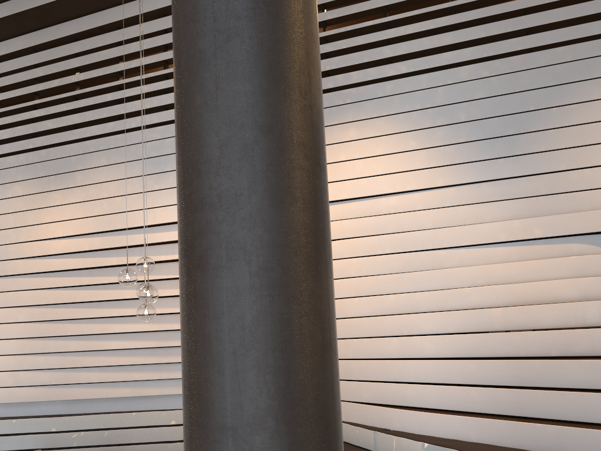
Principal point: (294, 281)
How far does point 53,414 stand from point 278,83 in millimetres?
5857

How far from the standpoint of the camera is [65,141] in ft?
19.1

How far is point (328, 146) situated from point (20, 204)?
364cm

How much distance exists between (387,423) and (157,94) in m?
4.12

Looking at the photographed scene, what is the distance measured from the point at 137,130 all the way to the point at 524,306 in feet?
14.0

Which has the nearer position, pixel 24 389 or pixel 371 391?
pixel 371 391

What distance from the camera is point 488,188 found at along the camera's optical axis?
4.36m

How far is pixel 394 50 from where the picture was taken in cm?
470

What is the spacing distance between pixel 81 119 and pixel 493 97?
4.28 metres

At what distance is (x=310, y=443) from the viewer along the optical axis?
3.57 ft

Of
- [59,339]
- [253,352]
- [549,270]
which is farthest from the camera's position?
[59,339]

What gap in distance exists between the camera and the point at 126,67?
5706mm

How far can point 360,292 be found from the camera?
15.0ft

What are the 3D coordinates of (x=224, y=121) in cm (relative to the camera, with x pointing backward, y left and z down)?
(-113, 15, -35)

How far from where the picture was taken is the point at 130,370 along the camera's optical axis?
581 cm

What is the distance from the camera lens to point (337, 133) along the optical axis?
15.7 feet

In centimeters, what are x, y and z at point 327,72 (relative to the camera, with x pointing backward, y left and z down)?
(-494, -32, -200)

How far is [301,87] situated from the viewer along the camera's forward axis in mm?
1190

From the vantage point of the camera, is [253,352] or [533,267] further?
[533,267]

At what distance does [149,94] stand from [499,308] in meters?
4.17

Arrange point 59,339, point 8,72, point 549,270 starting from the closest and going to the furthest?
point 549,270
point 59,339
point 8,72

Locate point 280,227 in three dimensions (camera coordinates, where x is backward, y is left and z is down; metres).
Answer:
(-1.11, 0.03, -0.12)

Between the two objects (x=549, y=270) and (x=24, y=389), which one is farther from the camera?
(x=24, y=389)
